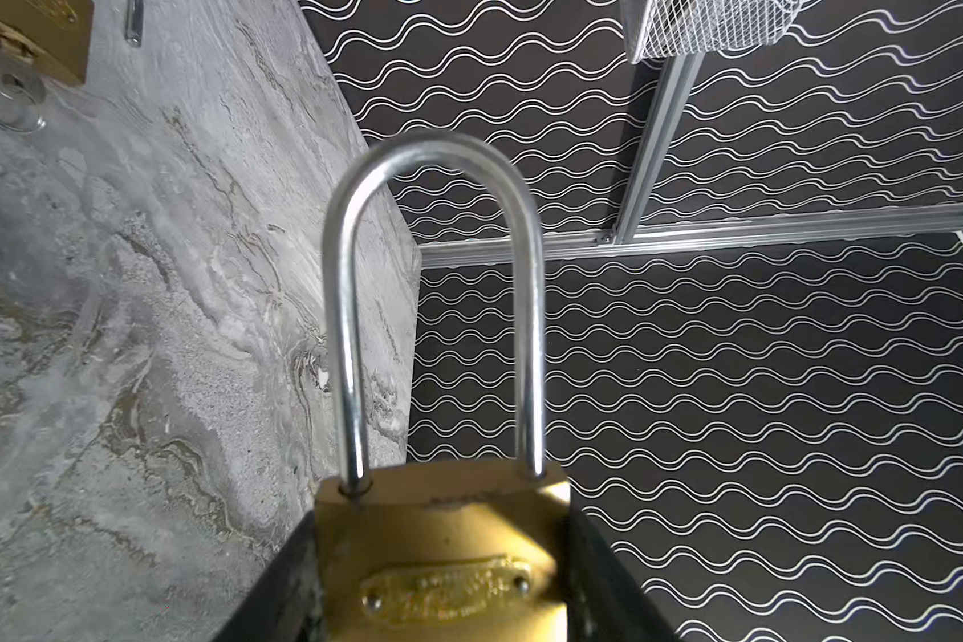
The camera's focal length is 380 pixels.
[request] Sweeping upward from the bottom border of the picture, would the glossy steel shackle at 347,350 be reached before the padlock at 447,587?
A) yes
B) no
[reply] B)
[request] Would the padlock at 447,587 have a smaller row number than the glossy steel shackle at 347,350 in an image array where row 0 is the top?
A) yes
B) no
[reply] B)
